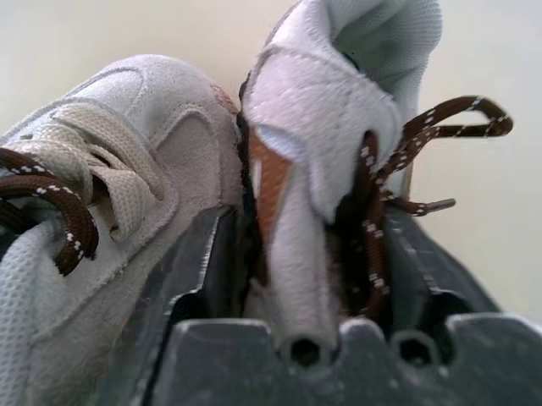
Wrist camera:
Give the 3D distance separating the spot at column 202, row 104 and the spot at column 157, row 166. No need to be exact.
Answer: 29 mm
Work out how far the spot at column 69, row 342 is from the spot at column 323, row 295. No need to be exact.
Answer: 55 mm
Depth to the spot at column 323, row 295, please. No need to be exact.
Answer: 72 mm
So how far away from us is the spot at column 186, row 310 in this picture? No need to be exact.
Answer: 62 mm
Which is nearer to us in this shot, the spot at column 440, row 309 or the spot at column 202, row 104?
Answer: the spot at column 440, row 309
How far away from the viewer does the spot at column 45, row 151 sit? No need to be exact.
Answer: 74 mm
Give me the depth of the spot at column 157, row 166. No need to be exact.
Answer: 104 mm
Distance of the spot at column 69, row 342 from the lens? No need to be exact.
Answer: 70 mm
